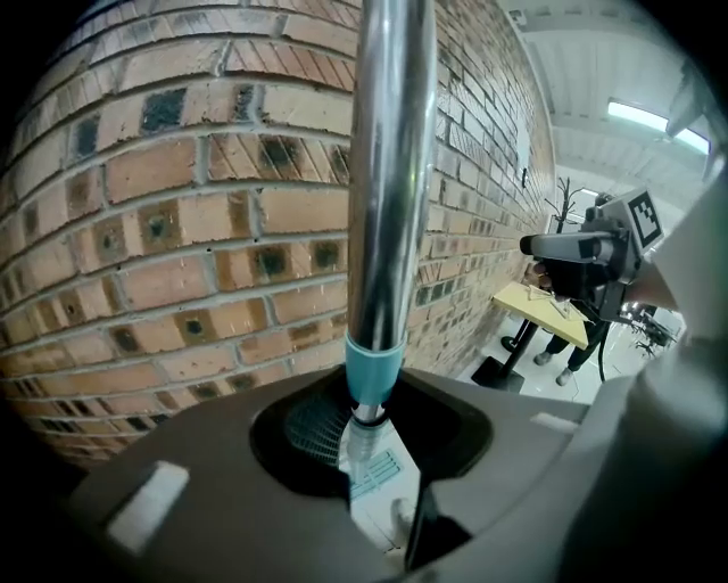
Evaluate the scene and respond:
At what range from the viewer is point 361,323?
0.220 feet

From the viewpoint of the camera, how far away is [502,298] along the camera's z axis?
34.50 inches

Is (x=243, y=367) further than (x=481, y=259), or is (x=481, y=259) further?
(x=481, y=259)

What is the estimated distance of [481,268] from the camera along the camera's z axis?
1.937 ft

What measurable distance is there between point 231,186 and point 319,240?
0.117 m

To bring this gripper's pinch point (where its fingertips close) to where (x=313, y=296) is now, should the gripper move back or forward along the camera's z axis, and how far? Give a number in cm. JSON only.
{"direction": "forward", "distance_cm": 12.8}

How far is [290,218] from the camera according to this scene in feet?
0.592

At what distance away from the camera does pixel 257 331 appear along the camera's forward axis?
8.16 inches

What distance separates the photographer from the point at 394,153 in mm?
45

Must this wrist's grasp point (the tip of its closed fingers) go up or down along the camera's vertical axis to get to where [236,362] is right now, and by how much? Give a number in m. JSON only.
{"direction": "down", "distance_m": 0.057}

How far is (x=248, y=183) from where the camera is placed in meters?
0.140

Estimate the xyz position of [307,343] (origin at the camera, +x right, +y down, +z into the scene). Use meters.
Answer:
(-0.094, 0.092, 0.264)

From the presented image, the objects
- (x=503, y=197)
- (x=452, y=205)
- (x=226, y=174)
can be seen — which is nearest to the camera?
(x=226, y=174)

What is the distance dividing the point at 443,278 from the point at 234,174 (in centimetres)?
46.0

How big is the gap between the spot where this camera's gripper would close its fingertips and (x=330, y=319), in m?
0.175

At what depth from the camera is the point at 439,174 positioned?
0.282 metres

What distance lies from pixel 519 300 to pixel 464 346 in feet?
1.541

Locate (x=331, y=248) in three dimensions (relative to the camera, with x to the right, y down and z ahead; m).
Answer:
(-0.046, -0.051, 0.226)

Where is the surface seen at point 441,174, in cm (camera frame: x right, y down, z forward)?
(14.9, -21.9, 28.5)

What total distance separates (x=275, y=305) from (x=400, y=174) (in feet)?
0.709

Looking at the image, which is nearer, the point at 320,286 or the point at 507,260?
the point at 320,286

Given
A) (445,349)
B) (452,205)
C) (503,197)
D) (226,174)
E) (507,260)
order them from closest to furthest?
1. (226,174)
2. (452,205)
3. (503,197)
4. (445,349)
5. (507,260)

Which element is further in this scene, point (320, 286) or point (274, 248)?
point (320, 286)

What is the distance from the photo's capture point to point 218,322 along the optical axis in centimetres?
17.2

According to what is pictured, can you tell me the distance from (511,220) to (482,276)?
0.340m

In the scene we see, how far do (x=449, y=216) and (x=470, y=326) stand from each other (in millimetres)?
704

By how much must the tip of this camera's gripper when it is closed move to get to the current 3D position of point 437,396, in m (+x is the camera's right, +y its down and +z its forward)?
(0.022, -0.007, -0.048)
